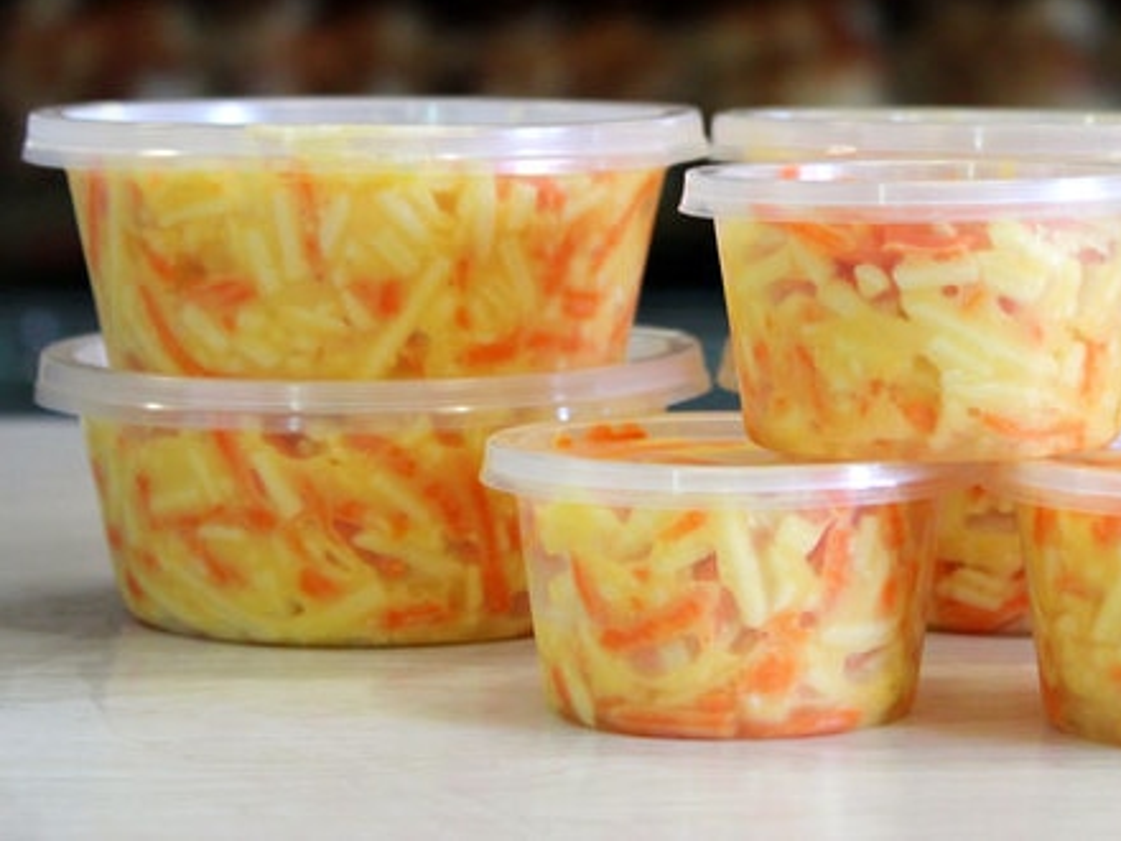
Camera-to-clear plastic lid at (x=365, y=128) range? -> Approx. 0.74 meters.
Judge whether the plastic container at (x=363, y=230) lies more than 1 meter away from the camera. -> No.
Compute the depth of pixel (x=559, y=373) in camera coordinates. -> Approx. 0.75 meters.
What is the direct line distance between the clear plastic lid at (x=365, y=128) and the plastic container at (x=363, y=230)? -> Approx. 0.02 meters.
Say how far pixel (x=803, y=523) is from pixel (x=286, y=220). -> Approx. 0.12 meters.
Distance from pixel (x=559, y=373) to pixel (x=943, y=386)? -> Approx. 0.10 meters.
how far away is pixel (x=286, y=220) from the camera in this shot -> Approx. 0.73 meters.
